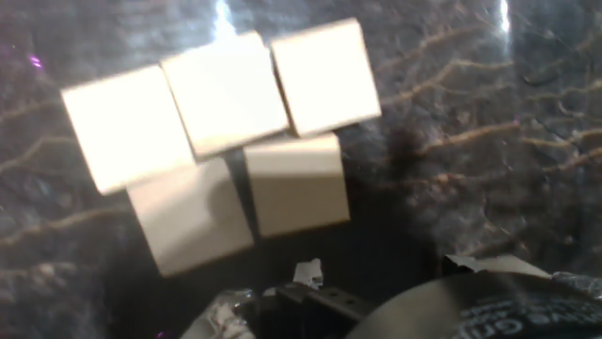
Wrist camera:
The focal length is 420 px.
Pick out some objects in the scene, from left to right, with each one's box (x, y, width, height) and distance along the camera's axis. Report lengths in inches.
1. light wooden block: [61, 66, 133, 128]; 8.2 in
2. light wooden block: [128, 158, 126, 117]; 8.6 in
3. light wooden block: [162, 32, 127, 124]; 8.4 in
4. light wooden block: [244, 134, 106, 102]; 8.9 in
5. light wooden block: [271, 19, 110, 117]; 8.6 in

